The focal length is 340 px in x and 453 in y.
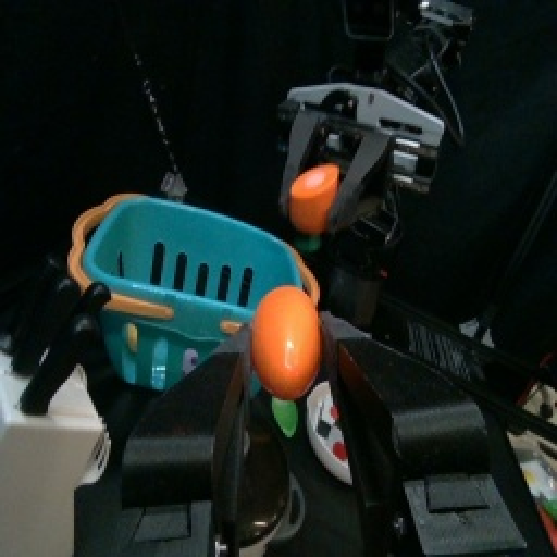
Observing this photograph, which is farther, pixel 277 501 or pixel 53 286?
pixel 277 501

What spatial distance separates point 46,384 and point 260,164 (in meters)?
0.66

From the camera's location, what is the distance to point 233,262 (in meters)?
0.51

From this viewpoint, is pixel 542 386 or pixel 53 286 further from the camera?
pixel 542 386

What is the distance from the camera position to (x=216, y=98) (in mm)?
771

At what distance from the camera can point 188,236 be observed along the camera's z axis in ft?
1.63

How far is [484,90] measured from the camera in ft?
2.20

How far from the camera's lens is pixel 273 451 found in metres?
0.32

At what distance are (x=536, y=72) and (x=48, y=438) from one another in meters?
0.86

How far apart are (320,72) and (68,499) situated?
70.6 centimetres

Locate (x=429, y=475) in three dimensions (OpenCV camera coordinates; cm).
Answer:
(3.2, 3.1, 7.2)

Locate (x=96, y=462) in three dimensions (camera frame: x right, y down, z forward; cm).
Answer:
(-13.7, 10.2, 25.3)

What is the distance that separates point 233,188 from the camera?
0.83 m

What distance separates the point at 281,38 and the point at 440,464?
768mm

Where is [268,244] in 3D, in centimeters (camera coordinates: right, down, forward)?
(-1.5, -3.9, 49.9)

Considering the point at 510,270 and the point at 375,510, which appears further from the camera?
the point at 510,270

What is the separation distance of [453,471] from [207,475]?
0.170ft

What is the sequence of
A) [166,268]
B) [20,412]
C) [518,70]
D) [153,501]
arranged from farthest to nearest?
1. [518,70]
2. [166,268]
3. [20,412]
4. [153,501]

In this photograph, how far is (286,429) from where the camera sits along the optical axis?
431 mm

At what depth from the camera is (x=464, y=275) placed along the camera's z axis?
0.77 meters

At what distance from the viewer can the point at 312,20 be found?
27.60 inches

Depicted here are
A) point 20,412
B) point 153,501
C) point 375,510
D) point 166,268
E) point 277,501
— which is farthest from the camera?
point 166,268

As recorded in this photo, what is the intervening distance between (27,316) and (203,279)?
297mm
